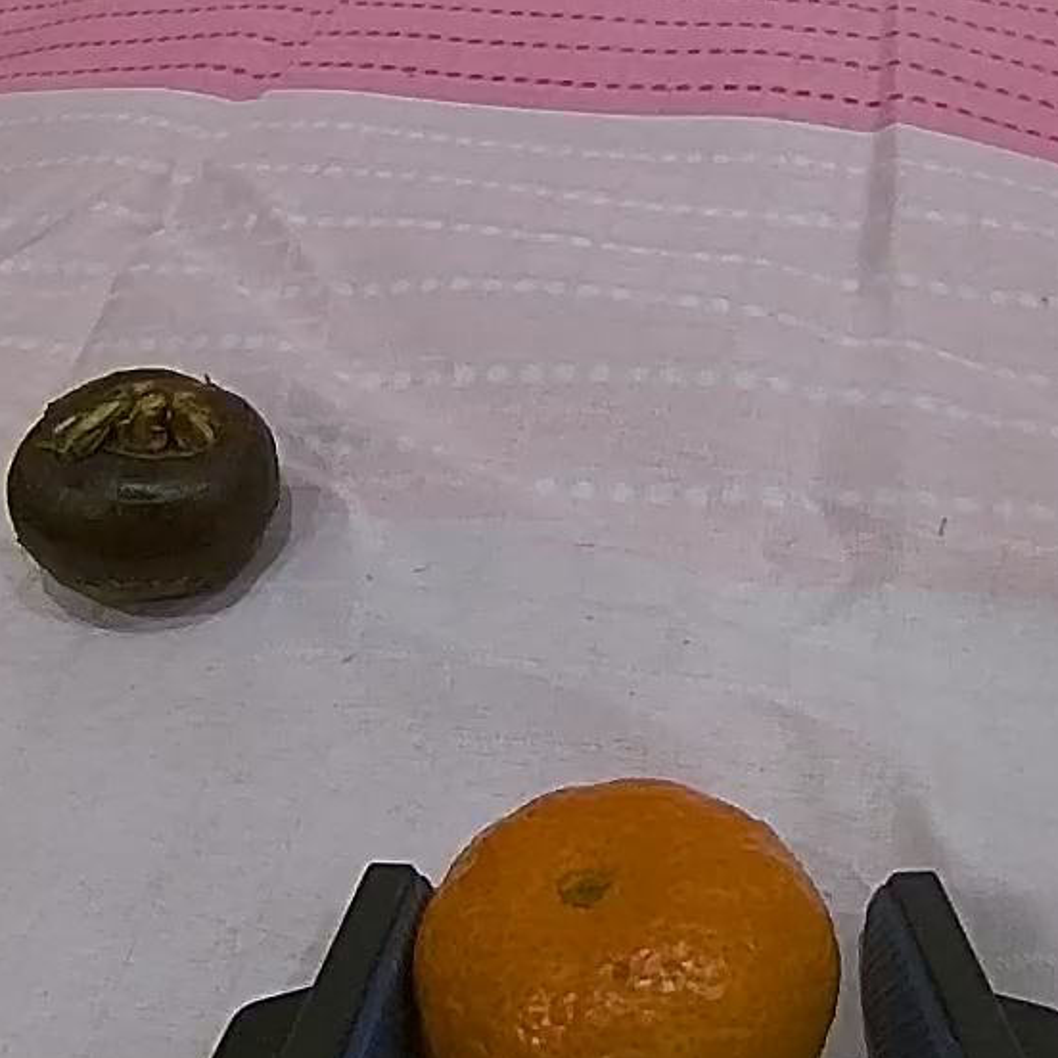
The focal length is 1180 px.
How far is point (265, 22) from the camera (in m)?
0.273
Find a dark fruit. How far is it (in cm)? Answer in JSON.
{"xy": [144, 487], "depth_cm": 14.3}
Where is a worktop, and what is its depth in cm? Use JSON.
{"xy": [1037, 491], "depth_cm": 16.5}
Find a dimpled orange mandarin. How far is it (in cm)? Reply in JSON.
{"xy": [625, 984], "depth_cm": 9.3}
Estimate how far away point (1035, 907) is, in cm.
12.5
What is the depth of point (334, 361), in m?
0.183
